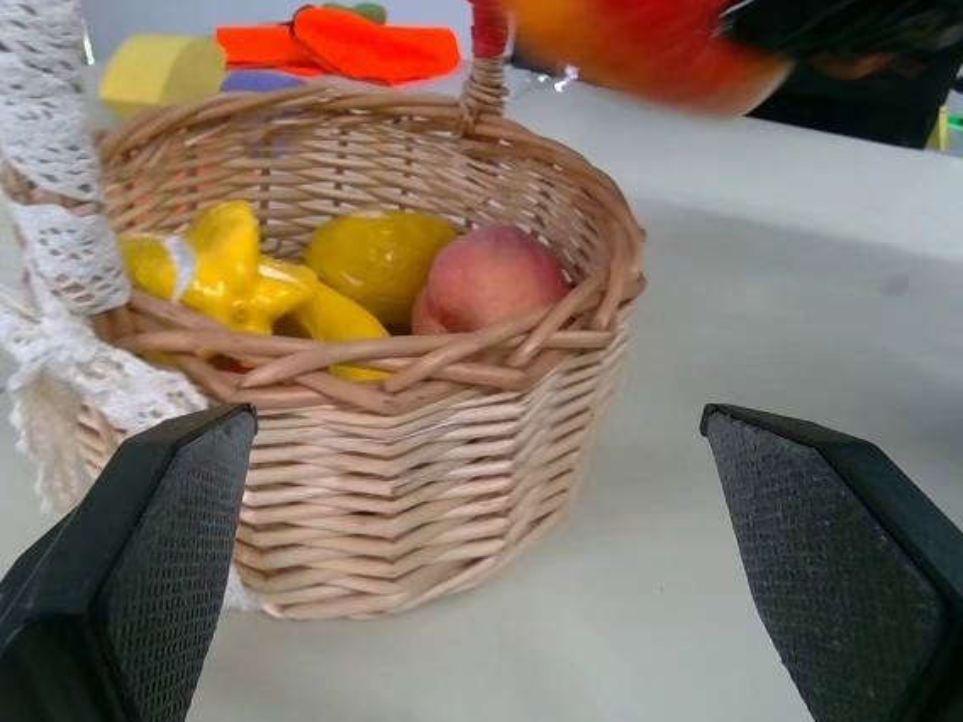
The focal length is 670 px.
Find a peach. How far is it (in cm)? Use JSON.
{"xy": [492, 280], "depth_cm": 24.9}
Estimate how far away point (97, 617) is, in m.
0.058
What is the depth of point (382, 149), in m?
0.308
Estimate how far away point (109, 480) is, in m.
0.072
